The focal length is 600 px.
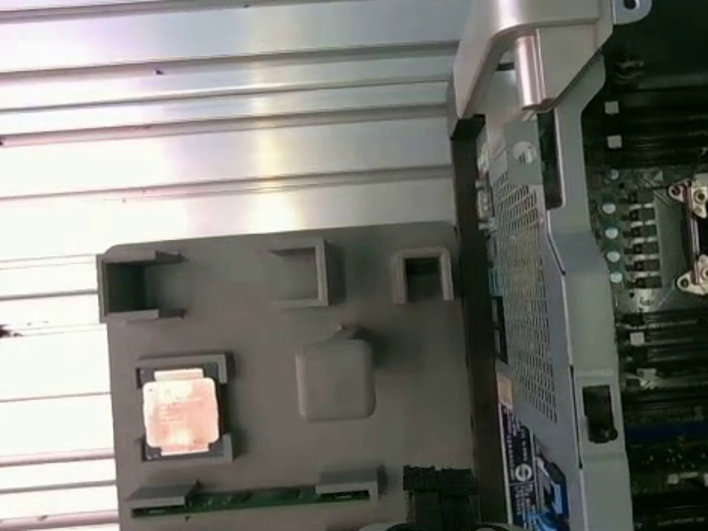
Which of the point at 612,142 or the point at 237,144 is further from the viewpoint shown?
the point at 237,144

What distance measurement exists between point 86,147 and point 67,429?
17.7 cm

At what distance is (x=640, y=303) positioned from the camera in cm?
34.6

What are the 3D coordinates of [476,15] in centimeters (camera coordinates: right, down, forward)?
(5.0, -10.3, 24.1)

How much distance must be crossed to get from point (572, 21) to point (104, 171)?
297 mm

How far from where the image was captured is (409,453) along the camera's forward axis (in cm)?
36.4

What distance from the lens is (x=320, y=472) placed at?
366 millimetres

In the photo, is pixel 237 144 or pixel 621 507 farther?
pixel 237 144

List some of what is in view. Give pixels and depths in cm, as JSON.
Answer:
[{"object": "cpu", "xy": [178, 411], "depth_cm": 35.8}]

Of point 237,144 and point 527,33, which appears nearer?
point 527,33

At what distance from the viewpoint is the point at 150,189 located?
386 millimetres

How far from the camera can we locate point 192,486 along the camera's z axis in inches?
14.31

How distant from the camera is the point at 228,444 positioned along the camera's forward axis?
358 millimetres

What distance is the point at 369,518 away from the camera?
362 millimetres

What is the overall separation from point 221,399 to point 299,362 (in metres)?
0.147

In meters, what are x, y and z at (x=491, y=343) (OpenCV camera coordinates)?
(0.082, 0.047, 0.352)

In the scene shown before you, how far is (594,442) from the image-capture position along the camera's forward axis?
0.200m

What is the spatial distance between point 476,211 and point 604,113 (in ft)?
0.311
